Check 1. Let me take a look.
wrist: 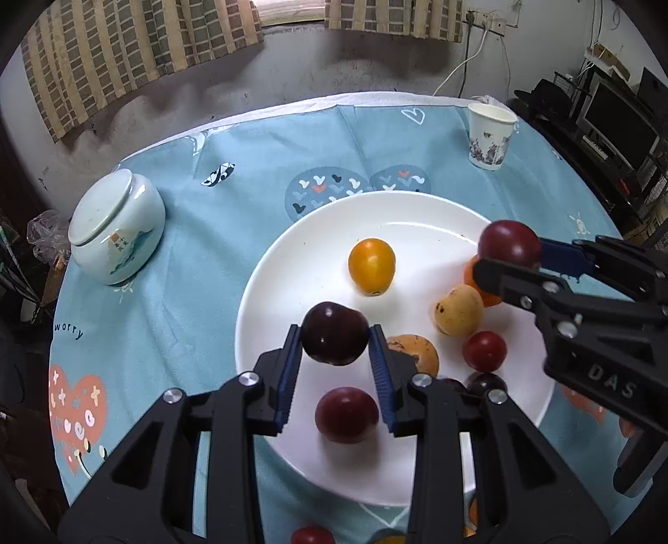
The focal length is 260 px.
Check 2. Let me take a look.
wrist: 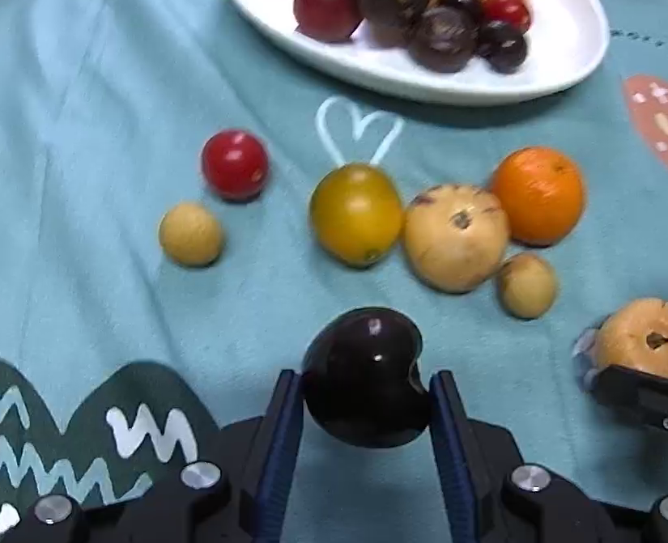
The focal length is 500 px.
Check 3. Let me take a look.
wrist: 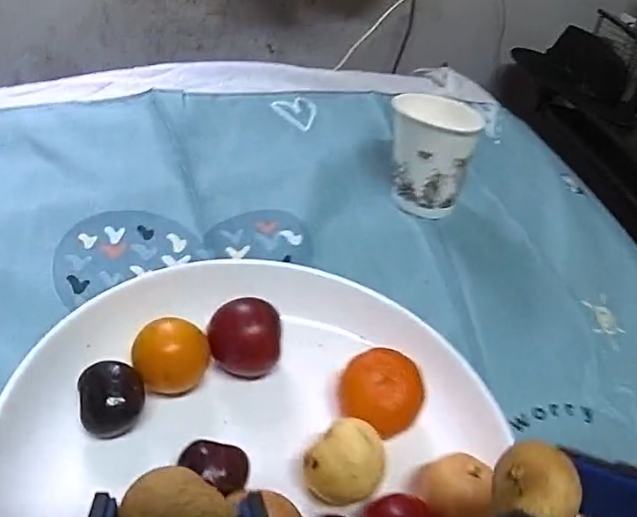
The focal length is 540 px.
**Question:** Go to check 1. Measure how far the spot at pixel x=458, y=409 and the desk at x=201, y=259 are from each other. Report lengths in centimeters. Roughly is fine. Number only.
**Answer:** 24

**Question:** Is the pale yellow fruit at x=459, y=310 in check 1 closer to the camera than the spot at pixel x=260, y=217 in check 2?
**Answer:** Yes

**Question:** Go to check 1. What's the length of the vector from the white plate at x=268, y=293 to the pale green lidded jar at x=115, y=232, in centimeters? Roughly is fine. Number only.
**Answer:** 17

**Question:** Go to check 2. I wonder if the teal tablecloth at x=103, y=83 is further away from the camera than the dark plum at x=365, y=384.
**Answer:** Yes

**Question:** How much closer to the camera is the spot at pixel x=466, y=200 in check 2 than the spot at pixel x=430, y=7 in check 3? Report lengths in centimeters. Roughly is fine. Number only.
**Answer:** 87

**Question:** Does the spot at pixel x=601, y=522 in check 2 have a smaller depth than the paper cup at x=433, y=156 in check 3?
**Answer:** Yes

